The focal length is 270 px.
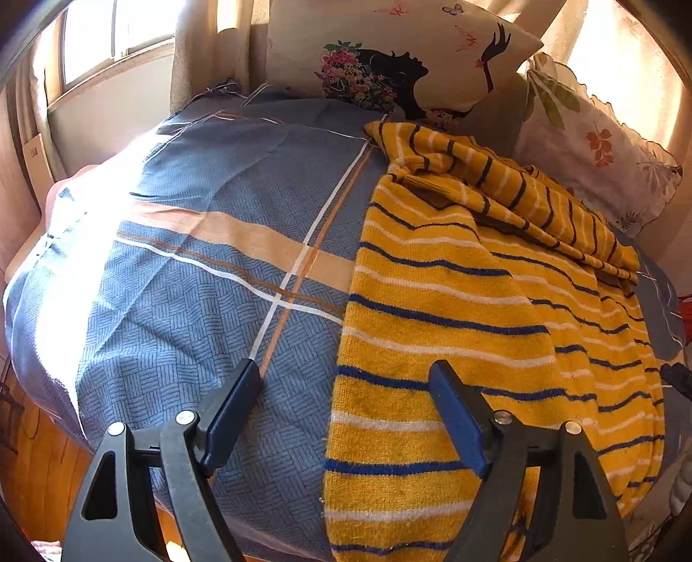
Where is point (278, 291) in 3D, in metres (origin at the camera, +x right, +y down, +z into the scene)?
(-0.037, 0.000, 0.145)

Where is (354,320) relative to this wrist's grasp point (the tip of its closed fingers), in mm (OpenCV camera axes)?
(5, -19, 3)

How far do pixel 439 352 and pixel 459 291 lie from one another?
0.045 m

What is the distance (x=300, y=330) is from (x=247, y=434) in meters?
0.058

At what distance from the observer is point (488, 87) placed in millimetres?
264

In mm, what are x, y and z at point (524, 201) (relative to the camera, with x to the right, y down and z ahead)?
(182, -91, 212)

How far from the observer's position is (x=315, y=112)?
311 mm

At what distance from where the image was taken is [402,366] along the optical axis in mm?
124

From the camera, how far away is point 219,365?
11.4 cm

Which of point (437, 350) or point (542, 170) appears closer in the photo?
point (437, 350)

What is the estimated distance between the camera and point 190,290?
137 mm

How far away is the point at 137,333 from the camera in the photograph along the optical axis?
11.4 cm

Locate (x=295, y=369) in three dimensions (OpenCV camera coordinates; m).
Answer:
(-0.023, 0.037, 0.120)

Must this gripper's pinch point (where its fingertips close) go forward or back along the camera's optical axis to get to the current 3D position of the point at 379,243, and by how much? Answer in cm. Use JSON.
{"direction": "forward", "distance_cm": 3.9}

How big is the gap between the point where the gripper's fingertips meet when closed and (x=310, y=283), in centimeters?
4.9

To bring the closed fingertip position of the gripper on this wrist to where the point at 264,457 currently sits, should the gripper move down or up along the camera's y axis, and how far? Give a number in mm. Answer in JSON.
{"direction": "down", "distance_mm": 35}

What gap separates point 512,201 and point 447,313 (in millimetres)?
167

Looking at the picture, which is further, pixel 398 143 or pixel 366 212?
pixel 398 143

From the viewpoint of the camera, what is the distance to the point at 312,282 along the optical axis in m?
0.152

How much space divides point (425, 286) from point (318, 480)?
11.9 centimetres

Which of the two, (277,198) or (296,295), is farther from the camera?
(277,198)

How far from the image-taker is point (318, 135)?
0.274 meters

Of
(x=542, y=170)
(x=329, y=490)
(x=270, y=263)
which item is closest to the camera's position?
(x=329, y=490)

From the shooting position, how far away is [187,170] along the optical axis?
0.211 metres

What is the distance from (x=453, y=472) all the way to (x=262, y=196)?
218 mm

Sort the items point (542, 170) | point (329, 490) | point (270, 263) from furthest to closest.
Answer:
1. point (542, 170)
2. point (270, 263)
3. point (329, 490)

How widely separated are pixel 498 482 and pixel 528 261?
0.624 feet
